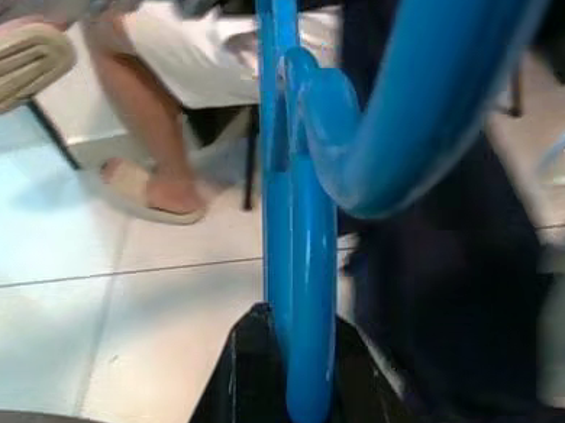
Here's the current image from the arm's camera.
I want the one farther from the camera, the spot at pixel x=425, y=94 or the spot at pixel x=241, y=331. -> The spot at pixel x=241, y=331
Between the spot at pixel x=219, y=362 and the spot at pixel x=354, y=161, which is nearer the lens? -> The spot at pixel x=354, y=161
How much distance separates the camera from the spot at pixel x=283, y=16? -> 4.7 inches
What's the distance from my viewpoint to the spot at pixel x=326, y=406? -> 2.9 inches
How far is the spot at pixel x=383, y=397 from where the picture was taken? -> 3.0 inches
